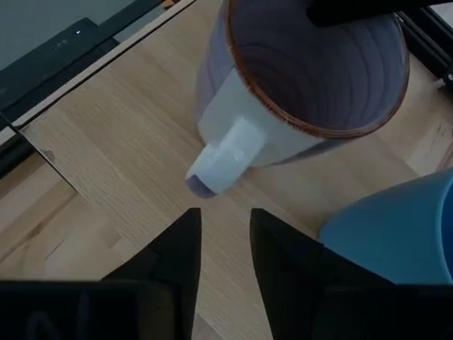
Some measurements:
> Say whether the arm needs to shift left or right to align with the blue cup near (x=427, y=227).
right
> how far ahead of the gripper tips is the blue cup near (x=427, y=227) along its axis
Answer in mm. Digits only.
8
